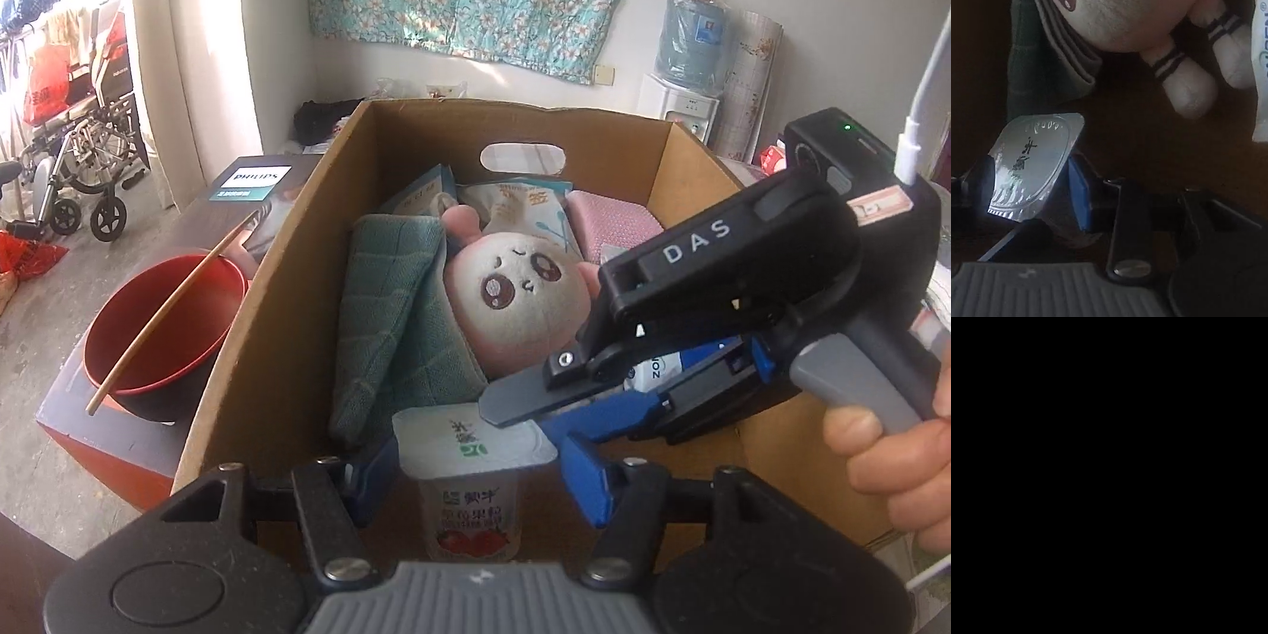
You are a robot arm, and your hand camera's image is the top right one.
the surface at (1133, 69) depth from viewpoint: 22.3 cm
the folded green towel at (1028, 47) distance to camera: 21.6 cm
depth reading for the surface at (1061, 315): 5.4 cm
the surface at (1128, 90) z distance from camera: 22.9 cm
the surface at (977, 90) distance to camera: 24.5 cm
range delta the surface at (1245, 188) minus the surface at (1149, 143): -4.4 cm
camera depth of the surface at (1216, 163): 19.0 cm
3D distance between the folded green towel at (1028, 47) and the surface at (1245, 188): 15.7 cm
